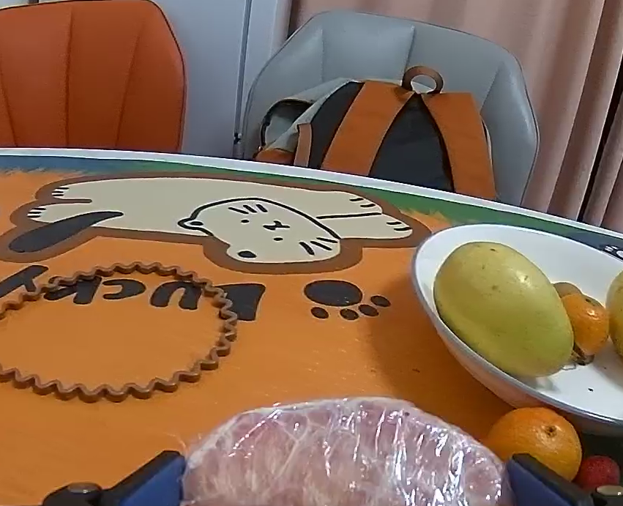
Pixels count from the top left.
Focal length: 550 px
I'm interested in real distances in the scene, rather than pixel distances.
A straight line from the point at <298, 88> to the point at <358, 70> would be 0.110 m long.
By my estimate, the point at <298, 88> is 0.871 m from the camera.
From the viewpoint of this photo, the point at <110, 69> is 0.974 m away.
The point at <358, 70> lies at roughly 0.893 m from the camera.
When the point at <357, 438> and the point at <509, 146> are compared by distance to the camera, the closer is the point at <357, 438>.
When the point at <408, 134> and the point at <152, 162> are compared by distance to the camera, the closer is the point at <152, 162>.
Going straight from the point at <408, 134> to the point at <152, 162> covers 0.403 m.
